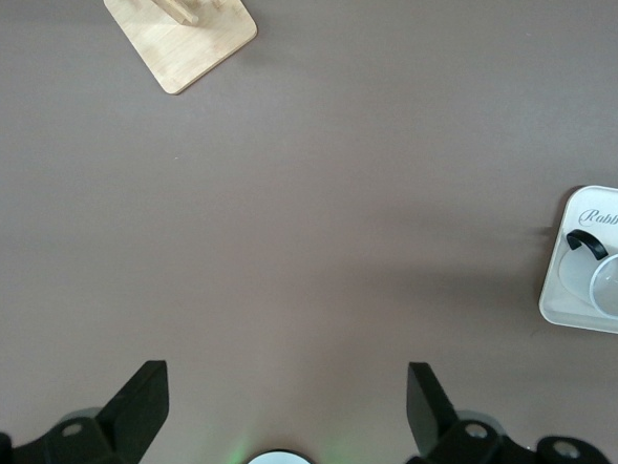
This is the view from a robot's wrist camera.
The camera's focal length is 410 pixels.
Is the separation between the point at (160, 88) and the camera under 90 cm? Yes.
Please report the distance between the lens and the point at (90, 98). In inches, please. 23.7 in.
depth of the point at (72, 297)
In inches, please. 26.1 in.
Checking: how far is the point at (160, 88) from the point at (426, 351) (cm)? 57.9 cm.
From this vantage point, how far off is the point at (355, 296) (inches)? 25.4 in.
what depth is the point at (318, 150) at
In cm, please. 60.4 cm.
